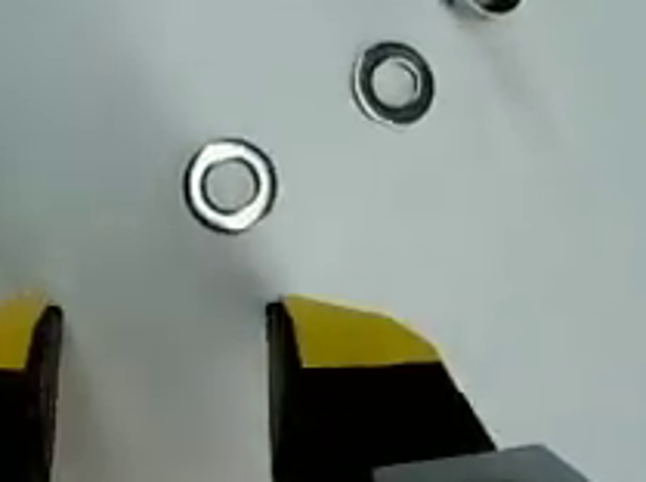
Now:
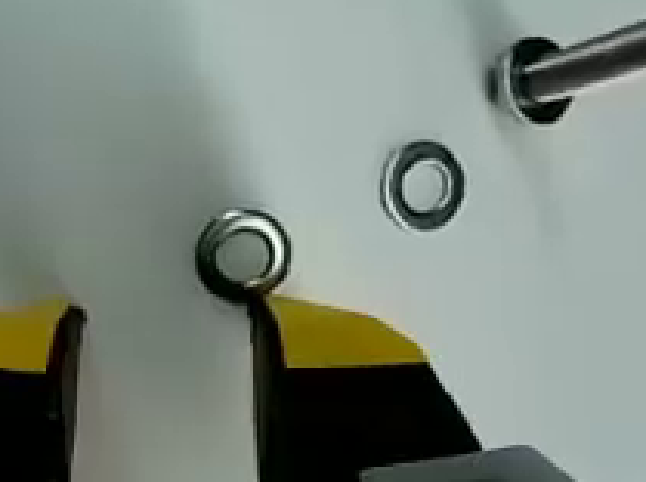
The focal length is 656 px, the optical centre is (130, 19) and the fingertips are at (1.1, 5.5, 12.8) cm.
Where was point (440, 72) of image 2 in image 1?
out of view
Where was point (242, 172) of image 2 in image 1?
[215, 109]
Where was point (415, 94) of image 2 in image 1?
[370, 3]
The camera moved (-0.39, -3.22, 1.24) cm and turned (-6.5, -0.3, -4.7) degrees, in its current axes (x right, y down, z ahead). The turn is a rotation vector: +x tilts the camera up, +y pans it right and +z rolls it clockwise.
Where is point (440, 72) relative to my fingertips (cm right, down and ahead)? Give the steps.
Same point in image 1: out of view, so can't triangulate
Depth: about 13.4 cm
Right of the camera: about 6.9 cm
Down from the camera: about 1.2 cm
From the fingertips = (right, down, depth) - fingertips = (6.9, 1.2, 13.4) - (1.1, 5.5, 12.8) = (5.8, -4.3, 0.6) cm
Between the fingers? no
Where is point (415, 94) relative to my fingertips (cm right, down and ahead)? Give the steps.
Same point in image 1: (370, 3)
Lens distortion: large, but it mostly cancels out here
With the camera's turn undone = (370, 3) rotated by (6.5, 0.3, 4.7) degrees = (379, -52)
Disparity in y = -52 - 94 = -146 px
Pixels from centre = -52 - 19 = -71 px
Depth = (focal length * move down - pixels from centre * move ahead) / disparity = (656 * (-3.22) - (-71) * 1.24) / (-146) = (-2112.32 - (-88.04)) / (-146) = -2024.28 / (-146) = 13.9 cm
Right of the camera: about 6.5 cm
Down from the camera: about 1.7 cm
From the fingertips = (right, down, depth) - fingertips = (6.5, 1.7, 13.9) - (1.1, 5.5, 12.8) = (5.4, -3.8, 1.1) cm
Between the fingers? no
